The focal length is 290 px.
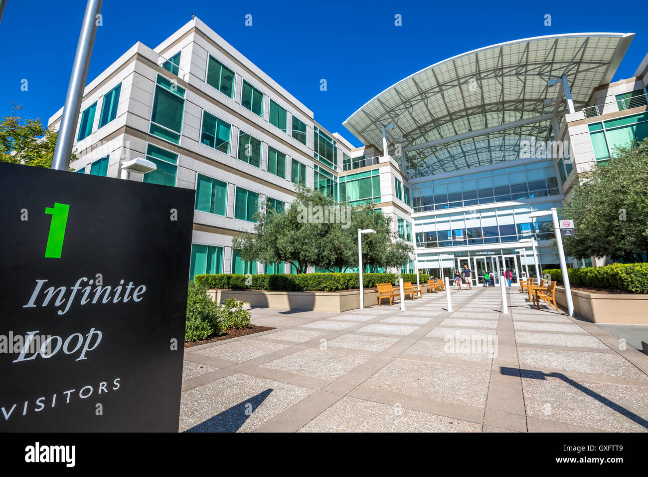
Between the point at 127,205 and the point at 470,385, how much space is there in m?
4.15

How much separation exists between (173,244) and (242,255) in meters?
14.6

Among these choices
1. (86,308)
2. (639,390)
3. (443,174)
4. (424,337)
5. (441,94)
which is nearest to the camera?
(86,308)

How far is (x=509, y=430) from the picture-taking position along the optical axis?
255cm

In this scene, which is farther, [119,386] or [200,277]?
[200,277]

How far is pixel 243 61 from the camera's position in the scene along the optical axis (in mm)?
21750

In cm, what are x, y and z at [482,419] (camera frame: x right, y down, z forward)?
(151, 173, 276)

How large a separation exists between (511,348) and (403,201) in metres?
29.9

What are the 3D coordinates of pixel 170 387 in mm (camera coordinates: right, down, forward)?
(-1029, 999, 1931)

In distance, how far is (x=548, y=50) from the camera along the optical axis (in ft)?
78.8

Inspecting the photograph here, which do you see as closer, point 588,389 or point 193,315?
point 588,389

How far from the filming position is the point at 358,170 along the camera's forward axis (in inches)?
1233

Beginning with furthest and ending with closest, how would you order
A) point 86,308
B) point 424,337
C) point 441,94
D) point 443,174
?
point 443,174
point 441,94
point 424,337
point 86,308

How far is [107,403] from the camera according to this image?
171 cm

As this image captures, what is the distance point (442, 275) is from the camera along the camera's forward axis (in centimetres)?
3294

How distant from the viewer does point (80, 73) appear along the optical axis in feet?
14.9

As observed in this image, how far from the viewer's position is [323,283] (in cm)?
1238

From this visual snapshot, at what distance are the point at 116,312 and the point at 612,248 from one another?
1598cm

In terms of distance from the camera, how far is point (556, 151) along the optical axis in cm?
2783

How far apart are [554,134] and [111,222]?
133 ft

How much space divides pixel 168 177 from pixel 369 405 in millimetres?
16530

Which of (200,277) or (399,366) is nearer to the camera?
(399,366)

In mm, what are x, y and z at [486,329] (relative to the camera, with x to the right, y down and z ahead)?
(4149, 2314, 7379)
